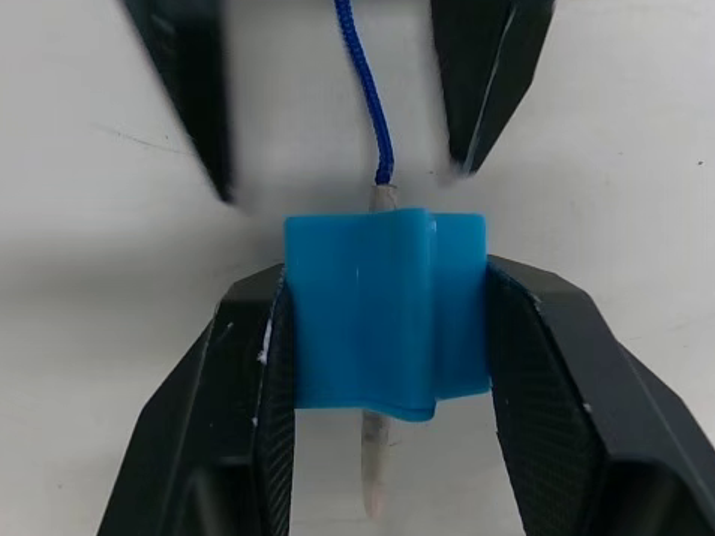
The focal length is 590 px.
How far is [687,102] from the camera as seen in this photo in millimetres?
118

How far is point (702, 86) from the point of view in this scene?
0.390 feet

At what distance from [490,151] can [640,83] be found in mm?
35

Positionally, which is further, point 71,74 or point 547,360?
point 71,74

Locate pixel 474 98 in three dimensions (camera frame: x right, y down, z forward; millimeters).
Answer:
(19, -28, 95)

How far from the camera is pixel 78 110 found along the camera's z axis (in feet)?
0.333

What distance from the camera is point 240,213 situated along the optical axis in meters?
0.106

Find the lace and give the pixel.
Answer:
(351, 47)

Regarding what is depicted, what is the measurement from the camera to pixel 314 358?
89mm

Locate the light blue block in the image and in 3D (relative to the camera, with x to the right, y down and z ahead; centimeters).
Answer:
(366, 316), at (0.1, 0.7, 8.7)

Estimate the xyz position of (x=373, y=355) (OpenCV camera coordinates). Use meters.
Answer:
(0.002, 0.013, 0.087)

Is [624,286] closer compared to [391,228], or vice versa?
[391,228]

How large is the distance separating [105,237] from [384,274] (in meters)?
0.052

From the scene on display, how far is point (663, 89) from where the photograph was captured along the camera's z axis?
4.61 inches

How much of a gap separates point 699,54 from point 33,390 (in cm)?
14.4

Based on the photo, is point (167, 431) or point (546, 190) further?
point (546, 190)

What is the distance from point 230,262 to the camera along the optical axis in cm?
10.6

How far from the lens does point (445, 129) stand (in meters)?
0.109

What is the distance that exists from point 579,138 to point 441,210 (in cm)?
3.1
